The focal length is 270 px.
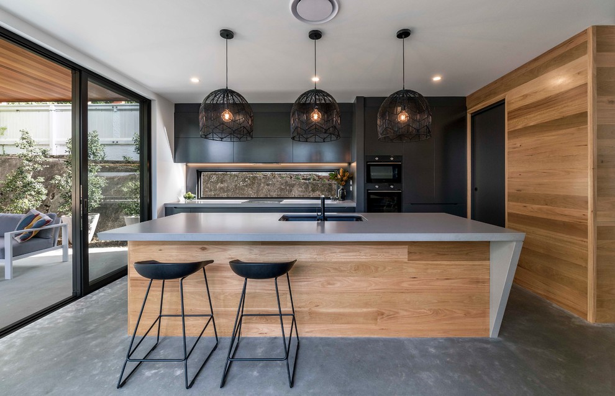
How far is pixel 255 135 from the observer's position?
423cm

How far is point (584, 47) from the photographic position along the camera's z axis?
7.50 feet

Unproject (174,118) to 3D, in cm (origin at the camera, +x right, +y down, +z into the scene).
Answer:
(-212, -128, 432)

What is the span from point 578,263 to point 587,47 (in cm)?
184

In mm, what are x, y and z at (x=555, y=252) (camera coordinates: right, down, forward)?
(2363, 524, 2568)

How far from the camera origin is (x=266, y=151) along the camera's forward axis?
4297 mm

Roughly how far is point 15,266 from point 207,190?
8.55 feet

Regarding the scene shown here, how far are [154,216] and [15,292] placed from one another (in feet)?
5.04

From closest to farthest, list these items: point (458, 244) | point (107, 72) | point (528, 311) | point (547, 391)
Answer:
1. point (547, 391)
2. point (458, 244)
3. point (528, 311)
4. point (107, 72)

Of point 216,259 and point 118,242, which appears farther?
point 118,242

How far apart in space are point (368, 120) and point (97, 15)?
10.5 feet

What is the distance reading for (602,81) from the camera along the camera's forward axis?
7.31 ft

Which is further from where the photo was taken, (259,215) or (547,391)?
(259,215)

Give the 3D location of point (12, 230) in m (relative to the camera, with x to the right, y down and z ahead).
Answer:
(-3.45, 0.38, 3.16)

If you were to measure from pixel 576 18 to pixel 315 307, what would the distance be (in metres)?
3.07

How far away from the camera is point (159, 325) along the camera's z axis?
203 centimetres

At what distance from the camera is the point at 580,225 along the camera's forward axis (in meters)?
2.32

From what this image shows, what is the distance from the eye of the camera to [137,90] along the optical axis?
3502 mm

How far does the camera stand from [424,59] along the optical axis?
2826mm

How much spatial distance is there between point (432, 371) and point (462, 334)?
0.55 metres

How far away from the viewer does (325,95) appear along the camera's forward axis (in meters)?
2.24

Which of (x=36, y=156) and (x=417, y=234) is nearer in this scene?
(x=417, y=234)

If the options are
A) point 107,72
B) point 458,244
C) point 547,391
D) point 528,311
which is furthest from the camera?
point 107,72
